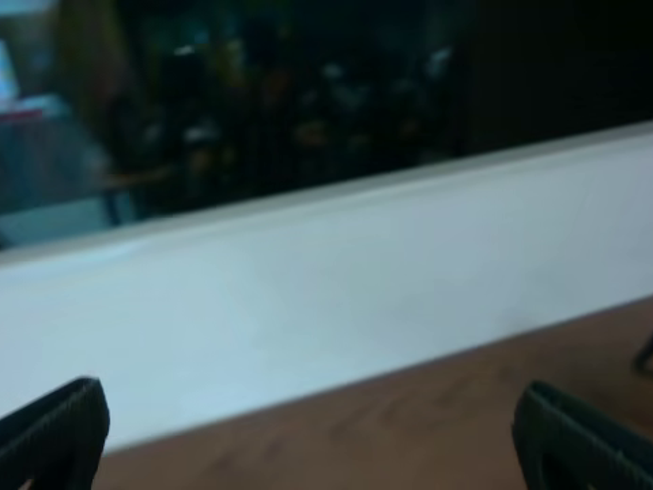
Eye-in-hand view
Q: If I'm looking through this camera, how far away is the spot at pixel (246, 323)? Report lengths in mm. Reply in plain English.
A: In this image, the depth of the spot at pixel (246, 323) is roughly 749 millimetres.
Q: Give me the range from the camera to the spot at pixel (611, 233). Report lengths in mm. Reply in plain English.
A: The z-distance from the camera to the spot at pixel (611, 233) is 919 millimetres.
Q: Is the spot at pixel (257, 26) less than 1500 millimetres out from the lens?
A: Yes
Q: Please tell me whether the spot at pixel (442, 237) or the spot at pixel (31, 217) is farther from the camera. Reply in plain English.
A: Of the spot at pixel (442, 237) and the spot at pixel (31, 217), the camera is farther from the spot at pixel (442, 237).
